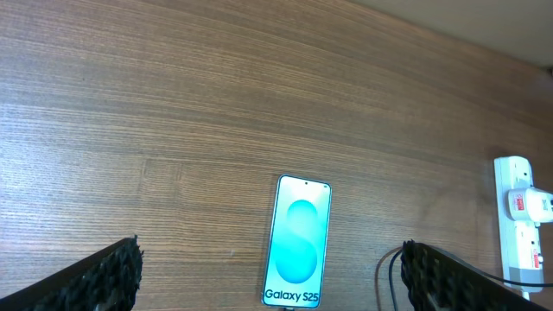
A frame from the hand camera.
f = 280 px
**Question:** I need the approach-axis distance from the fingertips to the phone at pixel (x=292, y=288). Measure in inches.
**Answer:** 5.7

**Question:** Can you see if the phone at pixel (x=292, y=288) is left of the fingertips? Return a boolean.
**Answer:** False

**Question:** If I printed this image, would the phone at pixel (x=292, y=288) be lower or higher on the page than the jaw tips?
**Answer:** Lower

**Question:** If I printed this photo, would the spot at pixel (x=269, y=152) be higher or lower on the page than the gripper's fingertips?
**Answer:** Higher

